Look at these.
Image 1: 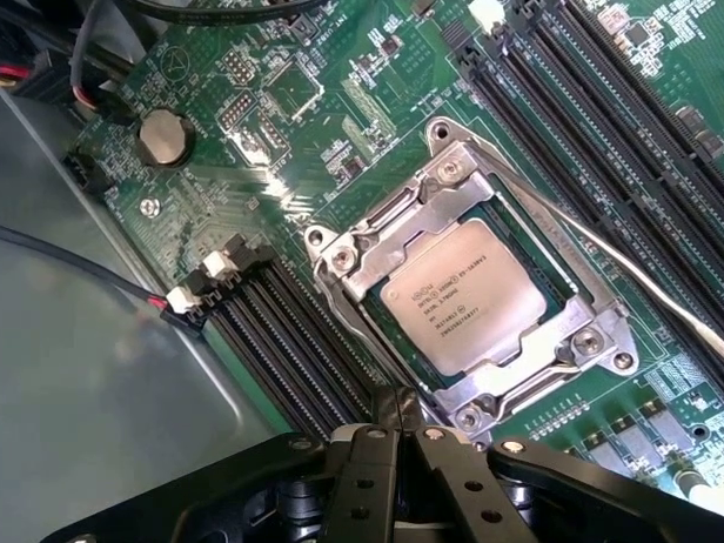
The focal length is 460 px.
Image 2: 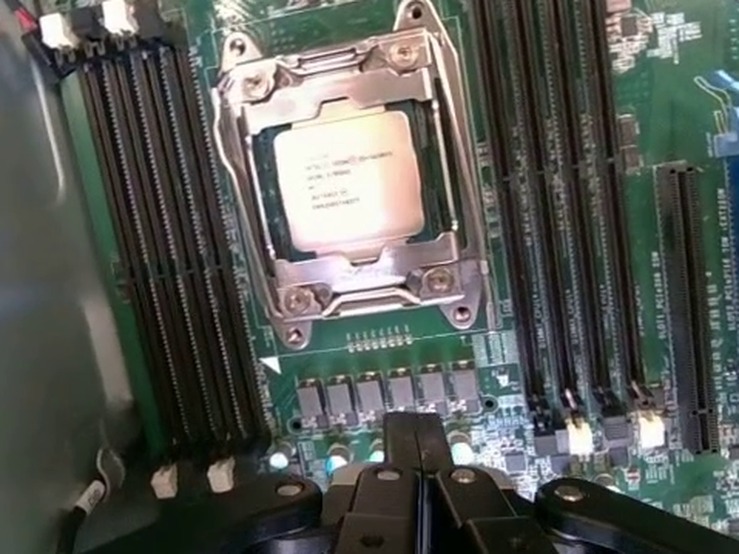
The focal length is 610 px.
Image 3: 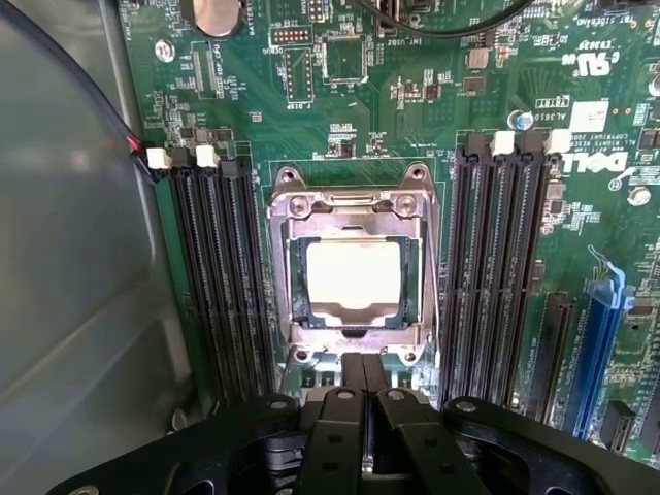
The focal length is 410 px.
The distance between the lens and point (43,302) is 0.13 m.
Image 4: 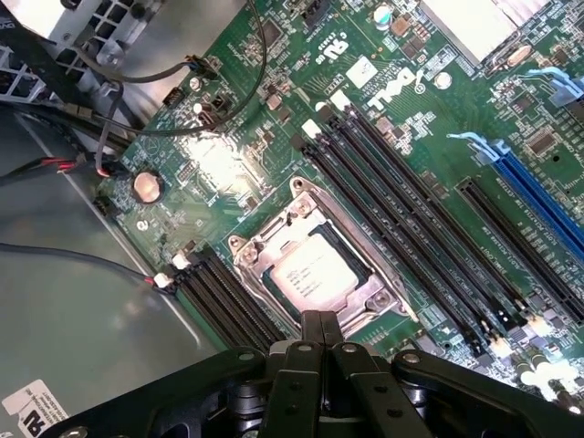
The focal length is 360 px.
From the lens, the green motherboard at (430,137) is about 0.19 m away.
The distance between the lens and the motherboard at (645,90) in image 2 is 0.18 m.
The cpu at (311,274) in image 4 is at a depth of 0.21 m.
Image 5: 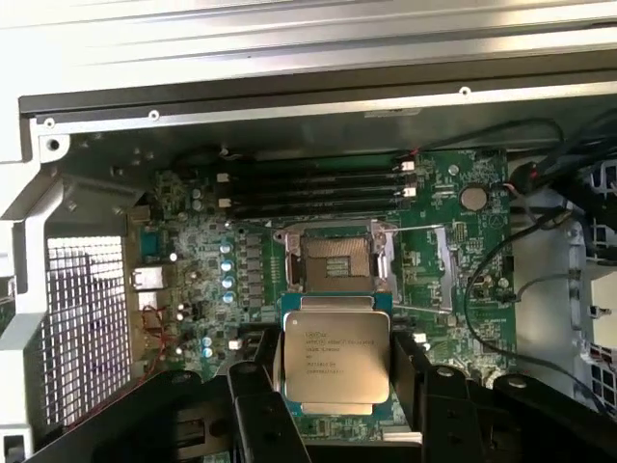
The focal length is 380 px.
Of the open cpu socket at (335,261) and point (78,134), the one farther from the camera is the open cpu socket at (335,261).
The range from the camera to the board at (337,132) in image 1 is 0.16 m.
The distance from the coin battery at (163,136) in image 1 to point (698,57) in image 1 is 0.18 m.
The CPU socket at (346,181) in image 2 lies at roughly 0.19 m from the camera.
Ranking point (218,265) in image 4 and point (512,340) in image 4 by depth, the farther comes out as point (218,265) in image 4.
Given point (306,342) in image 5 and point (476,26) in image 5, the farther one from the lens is point (476,26) in image 5.
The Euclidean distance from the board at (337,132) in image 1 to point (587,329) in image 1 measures 0.10 m.
